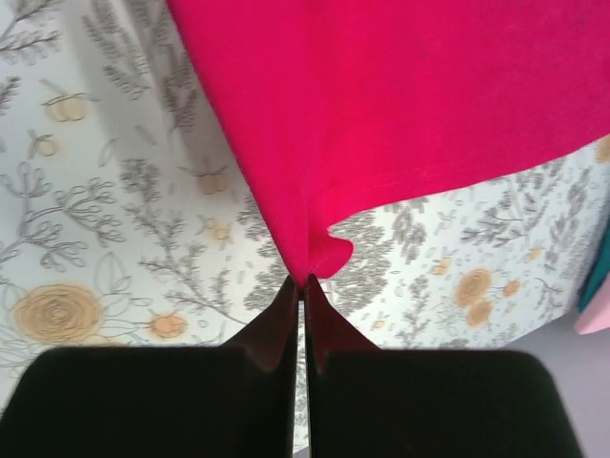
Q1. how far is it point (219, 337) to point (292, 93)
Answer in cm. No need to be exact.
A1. 16 centimetres

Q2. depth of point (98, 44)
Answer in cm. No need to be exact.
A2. 15 centimetres

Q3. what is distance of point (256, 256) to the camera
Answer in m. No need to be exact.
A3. 0.22 metres

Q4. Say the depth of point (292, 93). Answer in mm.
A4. 184 millimetres

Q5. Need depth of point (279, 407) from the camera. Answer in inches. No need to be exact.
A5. 2 inches

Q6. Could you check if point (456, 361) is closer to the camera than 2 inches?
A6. yes

